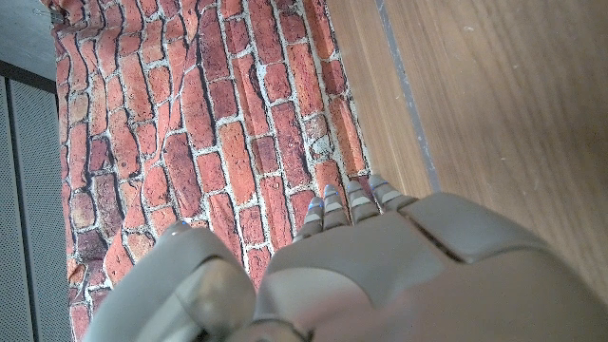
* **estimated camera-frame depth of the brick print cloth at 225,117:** 51.6 cm
